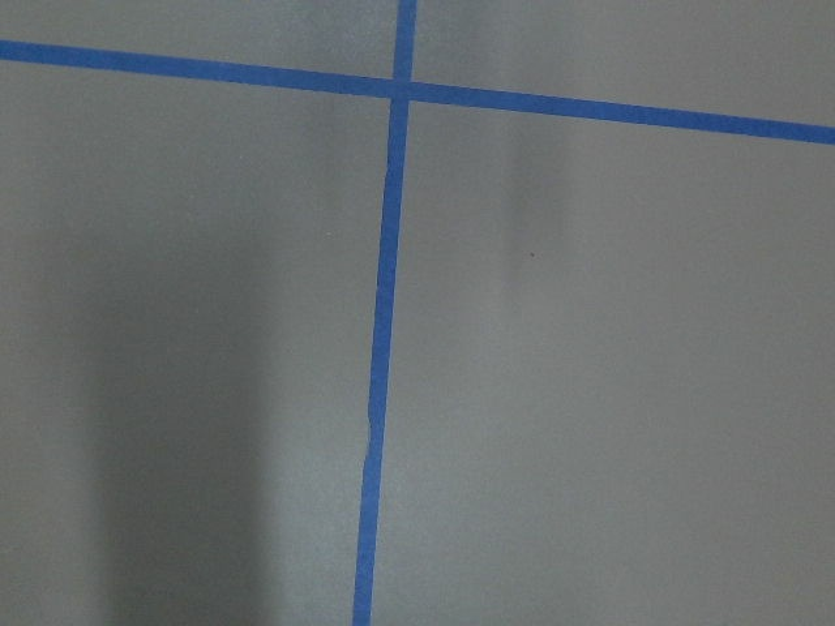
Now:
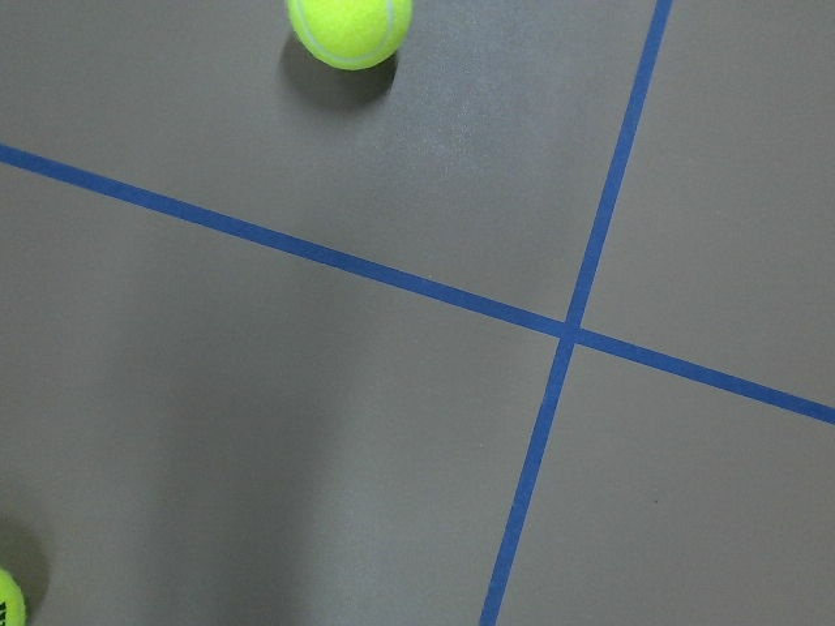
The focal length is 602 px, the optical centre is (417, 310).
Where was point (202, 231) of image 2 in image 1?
out of view
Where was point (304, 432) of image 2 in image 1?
[107, 230]
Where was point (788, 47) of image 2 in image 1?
out of view
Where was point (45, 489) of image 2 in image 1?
out of view
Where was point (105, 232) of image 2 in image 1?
out of view
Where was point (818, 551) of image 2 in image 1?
[708, 286]
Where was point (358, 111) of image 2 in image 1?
out of view
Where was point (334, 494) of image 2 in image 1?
[158, 297]
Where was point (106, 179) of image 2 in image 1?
out of view
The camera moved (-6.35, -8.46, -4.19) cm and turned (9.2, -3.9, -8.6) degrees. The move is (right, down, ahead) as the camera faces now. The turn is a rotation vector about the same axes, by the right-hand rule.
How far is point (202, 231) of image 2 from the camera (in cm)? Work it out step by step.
Match in image 1: out of view, so can't triangulate
Depth by eye ≈ 36.0 cm
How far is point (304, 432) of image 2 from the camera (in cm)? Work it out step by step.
Match in image 1: (107, 230)
Lens distortion: small
Corrected for the turn = (107, 230) rotated by (-9.2, 3.9, 8.6) degrees = (168, 287)
Disparity in y = 287 - 432 = -145 px
Pixels from centre = 287 - 310 = -23 px
Depth = (focal length · move down - pixels from centre · move ahead) / disparity = (602 · (-8.46) - (-23) · (-4.19)) / (-145) = (-5092.92 - 96.37) / (-145) = -5189.29 / (-145) = 35.8 cm
